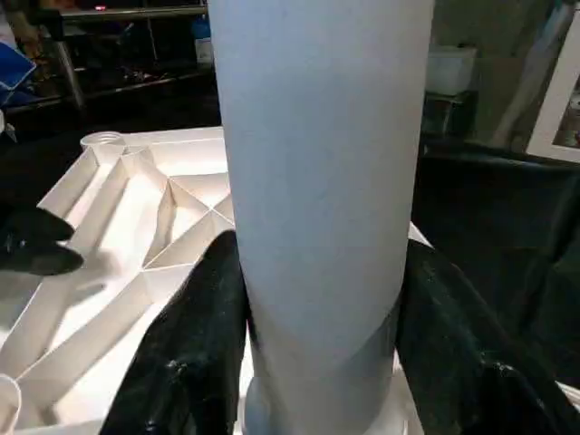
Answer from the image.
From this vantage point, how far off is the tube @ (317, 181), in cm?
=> 5.4 centimeters
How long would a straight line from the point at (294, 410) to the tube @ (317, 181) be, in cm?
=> 5.1 centimeters
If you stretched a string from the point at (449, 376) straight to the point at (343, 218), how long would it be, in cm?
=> 3.1 centimeters
